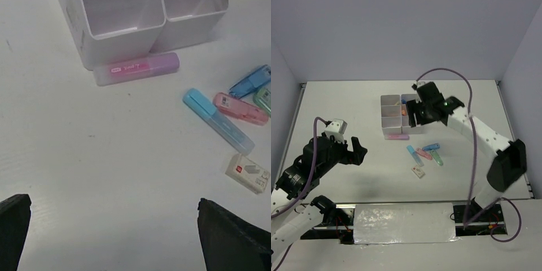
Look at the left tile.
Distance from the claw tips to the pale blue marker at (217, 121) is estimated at thirty-one centimetres.
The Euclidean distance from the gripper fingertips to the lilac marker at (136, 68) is twenty-nine centimetres.
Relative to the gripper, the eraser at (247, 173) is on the right.
